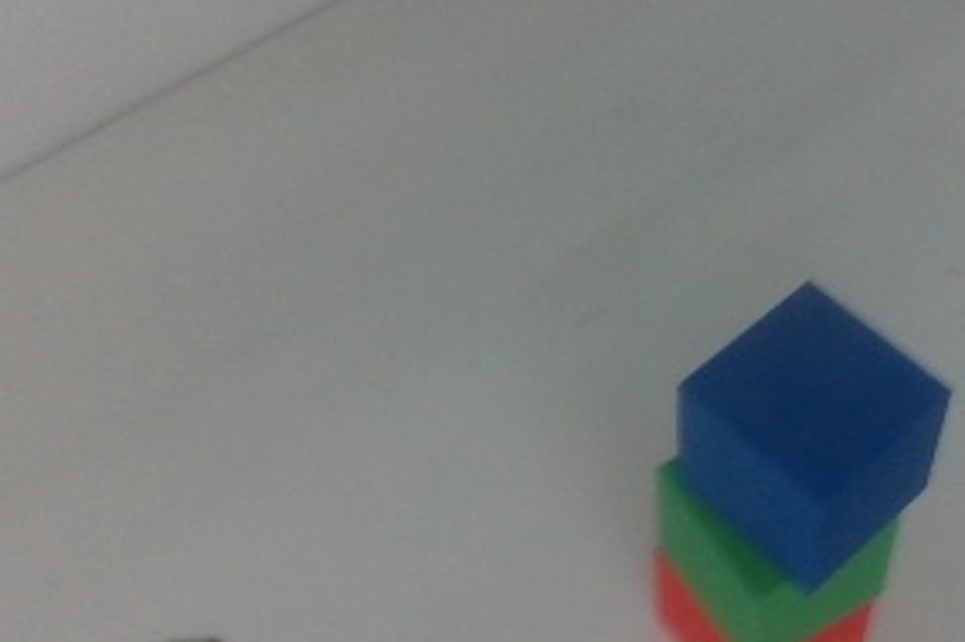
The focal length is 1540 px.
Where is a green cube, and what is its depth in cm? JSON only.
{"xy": [766, 616], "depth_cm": 41.8}
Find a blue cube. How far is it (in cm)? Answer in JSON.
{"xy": [813, 409], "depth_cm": 38.1}
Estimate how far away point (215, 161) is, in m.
0.644
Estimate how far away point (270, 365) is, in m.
0.580
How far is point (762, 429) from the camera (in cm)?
37.9
